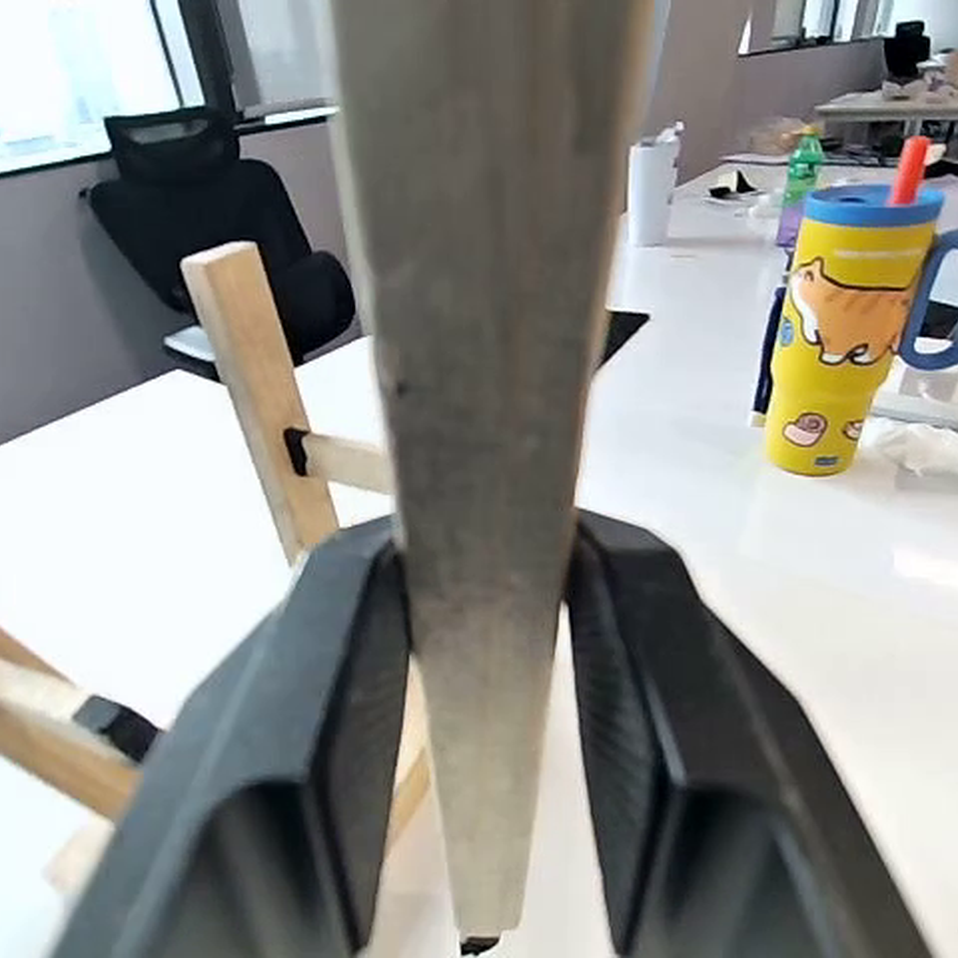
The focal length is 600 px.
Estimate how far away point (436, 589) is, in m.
0.09
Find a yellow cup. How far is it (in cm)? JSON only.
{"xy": [869, 254], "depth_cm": 40.1}
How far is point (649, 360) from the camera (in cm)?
73.8
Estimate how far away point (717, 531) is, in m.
0.47
